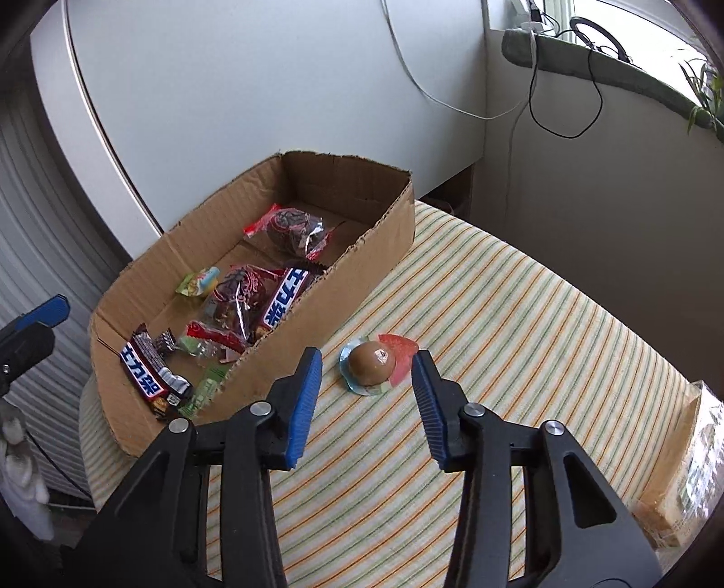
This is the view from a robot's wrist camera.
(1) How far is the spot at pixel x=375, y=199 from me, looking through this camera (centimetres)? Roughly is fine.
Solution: It's roughly 23 centimetres from the lens.
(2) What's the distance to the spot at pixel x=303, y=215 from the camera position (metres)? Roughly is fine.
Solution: It's 0.22 metres away.
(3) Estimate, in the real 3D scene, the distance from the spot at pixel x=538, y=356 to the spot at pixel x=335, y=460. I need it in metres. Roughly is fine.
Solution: Looks like 0.14 metres.
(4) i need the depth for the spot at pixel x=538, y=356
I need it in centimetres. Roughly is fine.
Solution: Depth: 15 centimetres.
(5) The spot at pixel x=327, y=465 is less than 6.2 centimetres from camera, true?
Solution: No
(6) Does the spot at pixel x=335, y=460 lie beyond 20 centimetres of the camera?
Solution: No
